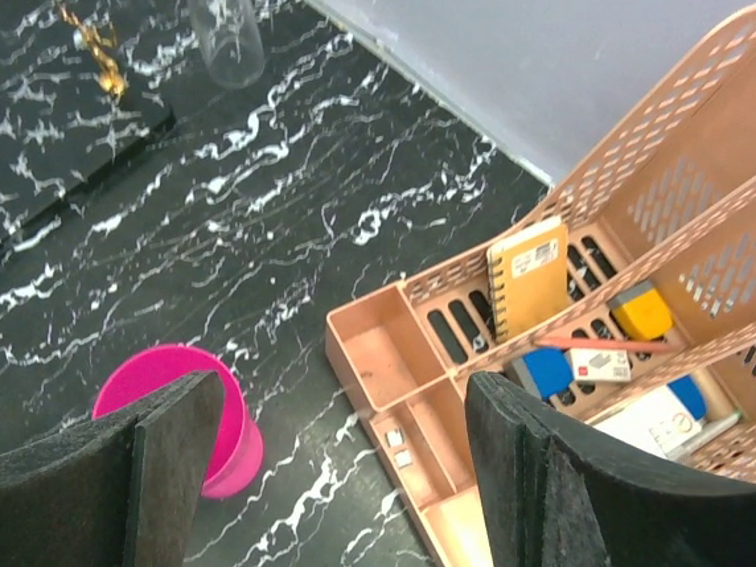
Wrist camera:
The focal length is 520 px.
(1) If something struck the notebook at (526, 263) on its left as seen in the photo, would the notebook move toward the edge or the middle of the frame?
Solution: the edge
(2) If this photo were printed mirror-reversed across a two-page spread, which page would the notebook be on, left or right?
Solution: left
